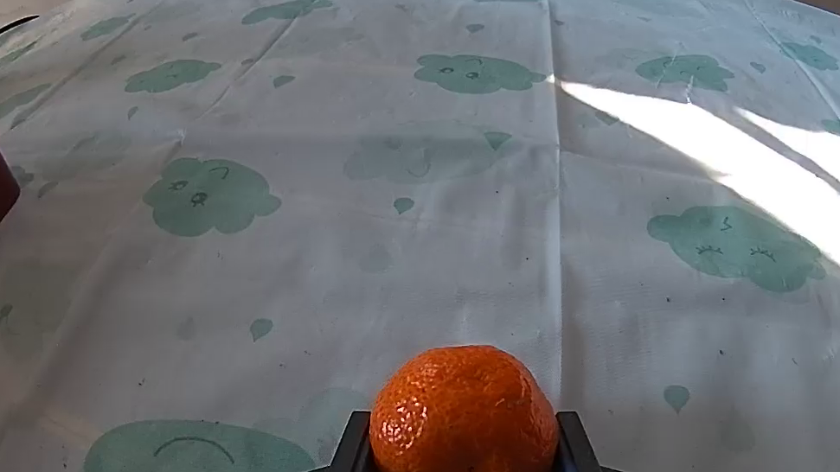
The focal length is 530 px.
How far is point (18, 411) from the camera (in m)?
0.127
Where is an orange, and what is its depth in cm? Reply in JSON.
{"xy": [464, 428], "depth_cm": 9.6}
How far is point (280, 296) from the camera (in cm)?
15.9
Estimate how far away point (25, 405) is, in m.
0.129
